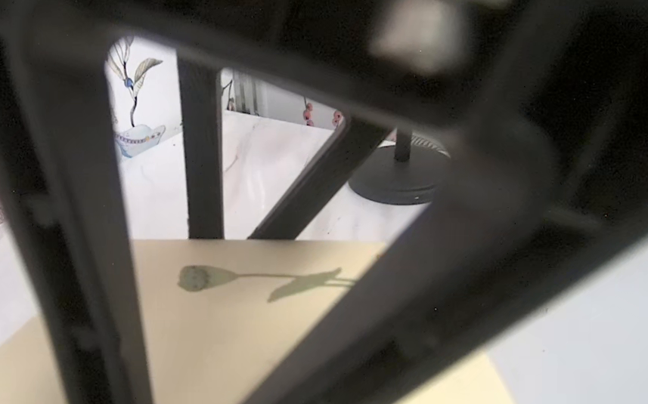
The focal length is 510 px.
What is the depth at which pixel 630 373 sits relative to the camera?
1.176 ft

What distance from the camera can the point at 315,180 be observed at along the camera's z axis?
13.1 cm

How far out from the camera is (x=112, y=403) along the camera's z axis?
5.6cm

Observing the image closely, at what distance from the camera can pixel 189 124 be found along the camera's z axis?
121 millimetres
